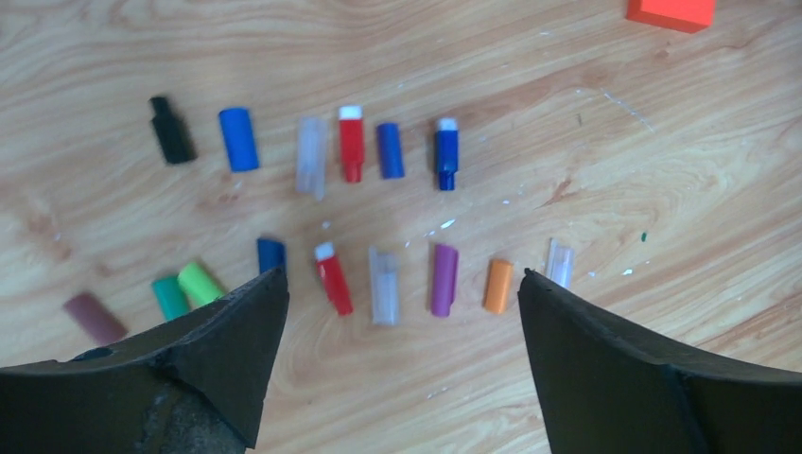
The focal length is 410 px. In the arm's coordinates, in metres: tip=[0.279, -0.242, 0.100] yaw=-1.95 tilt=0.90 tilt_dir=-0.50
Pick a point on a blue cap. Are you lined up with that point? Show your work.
Blue cap: at (235, 117)
Going straight down, the gripper lands at: (381, 261)
Gap right in the picture ≈ -0.076 m
Gap up in the picture ≈ 0.073 m
Picture right, in the arm's axes = (cos(yaw), sin(yaw)) = (cos(-1.95), sin(-1.95)) = (-0.370, -0.929)
Picture up, in the arm's axes = (-sin(yaw), cos(yaw)) = (0.929, -0.370)
Move = gap right × picture right + gap up × picture up = -0.076 × (-0.370, -0.929) + 0.073 × (0.929, -0.370) = (0.096, 0.044) m
Target = tip + move = (0.279, -0.242) + (0.096, 0.044) = (0.375, -0.198) m
Length of the move = √(0.096² + 0.044²) = 0.106 m
Lined up (within 0.02 m)? 0.106 ≥ 0.02, so no
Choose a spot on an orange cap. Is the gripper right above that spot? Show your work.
Orange cap: at (499, 278)
Going straight down, the gripper lands at: (381, 261)
Gap right in the picture ≈ 0.069 m
Gap up in the picture ≈ -0.009 m
Picture right, in the arm's axes = (cos(yaw), sin(yaw)) = (cos(-1.95), sin(-1.95)) = (-0.370, -0.929)
Picture up, in the arm's axes = (-sin(yaw), cos(yaw)) = (0.929, -0.370)
Move = gap right × picture right + gap up × picture up = 0.069 × (-0.370, -0.929) + (-0.009) × (0.929, -0.370) = (-0.034, -0.061) m
Target = tip + move = (0.279, -0.242) + (-0.034, -0.061) = (0.245, -0.303) m
Length of the move = √((-0.034)² + (-0.061)²) = 0.070 m
Lined up (within 0.02 m)? 0.070 ≥ 0.02, so no
